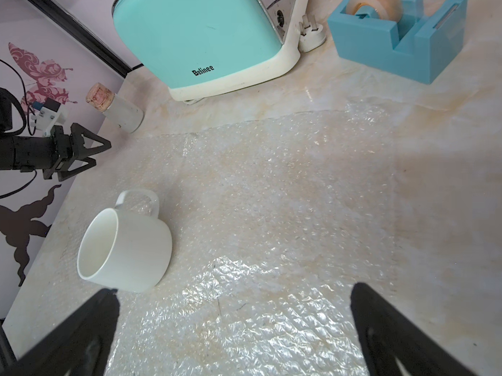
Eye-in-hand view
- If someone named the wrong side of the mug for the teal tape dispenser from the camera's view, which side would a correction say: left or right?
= right
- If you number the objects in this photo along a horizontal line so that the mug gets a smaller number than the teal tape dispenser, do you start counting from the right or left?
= left
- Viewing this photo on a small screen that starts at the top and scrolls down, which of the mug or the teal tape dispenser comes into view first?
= the teal tape dispenser
